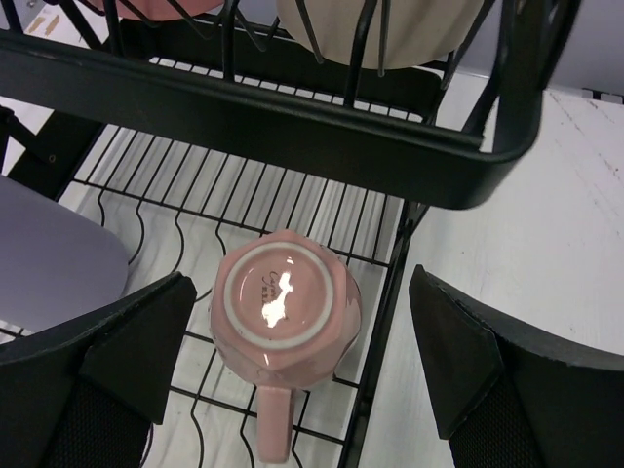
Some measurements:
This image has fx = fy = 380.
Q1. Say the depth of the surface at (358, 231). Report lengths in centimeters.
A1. 31.1 centimeters

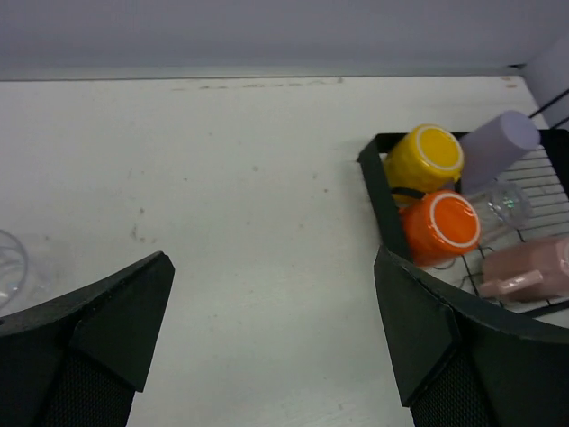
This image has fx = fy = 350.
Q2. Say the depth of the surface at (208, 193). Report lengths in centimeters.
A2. 47.4 centimeters

